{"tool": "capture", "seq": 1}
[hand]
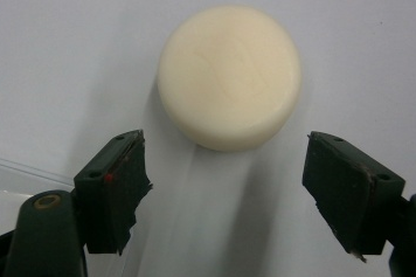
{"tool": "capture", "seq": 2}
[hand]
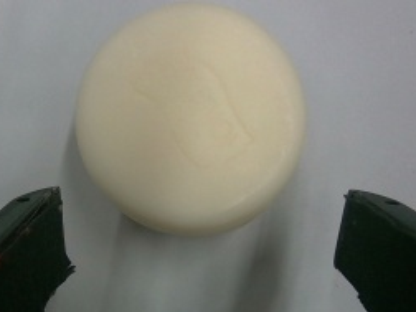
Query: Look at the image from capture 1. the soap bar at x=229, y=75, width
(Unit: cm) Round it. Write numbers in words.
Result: six centimetres
